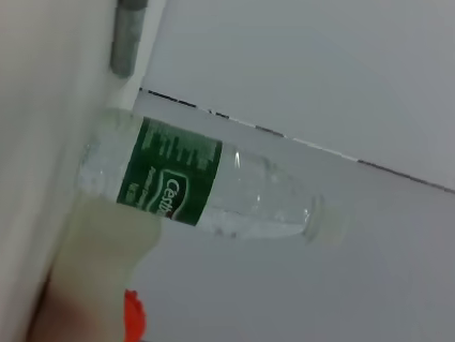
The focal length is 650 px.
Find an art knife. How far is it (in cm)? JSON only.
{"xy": [129, 9], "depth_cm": 31.5}
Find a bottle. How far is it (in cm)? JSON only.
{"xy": [208, 187], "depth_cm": 40.0}
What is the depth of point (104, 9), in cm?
29.2
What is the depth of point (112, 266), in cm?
41.6
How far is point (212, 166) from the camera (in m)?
0.402
